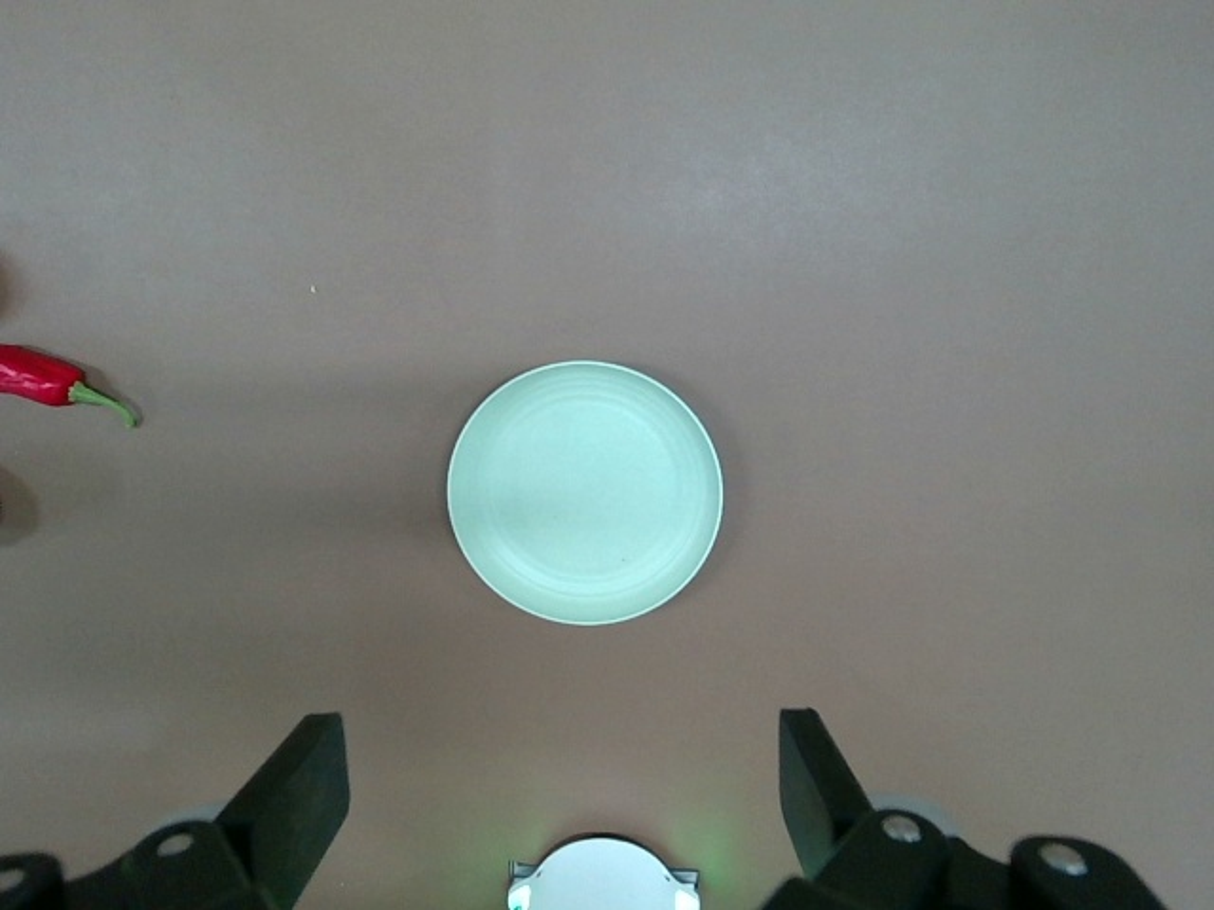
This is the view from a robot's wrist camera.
Do you know how wide the green plate at (583,482) is? Answer: approx. 22.3 cm
